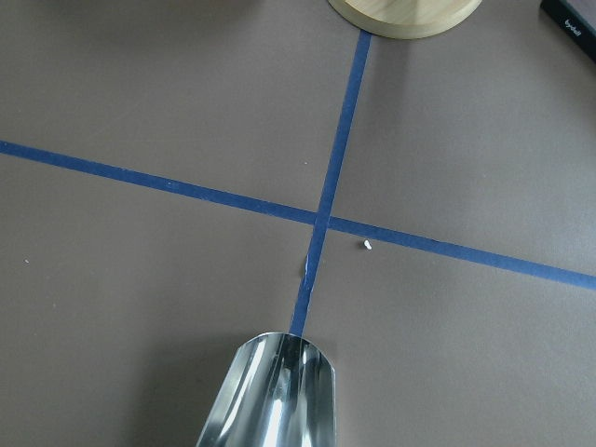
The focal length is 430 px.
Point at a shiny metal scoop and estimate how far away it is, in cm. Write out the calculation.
Location: (276, 398)
Endpoints: (220, 389), (333, 389)
Span in pixels = 333 - 220 = 113 px
Real span ≈ 8.1 cm
Distance = focal length * real span / span in pixels = 430 * 8.1 / 113 = 30.8 cm
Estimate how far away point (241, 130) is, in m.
0.342
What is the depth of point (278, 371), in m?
0.312
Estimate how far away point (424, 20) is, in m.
0.339
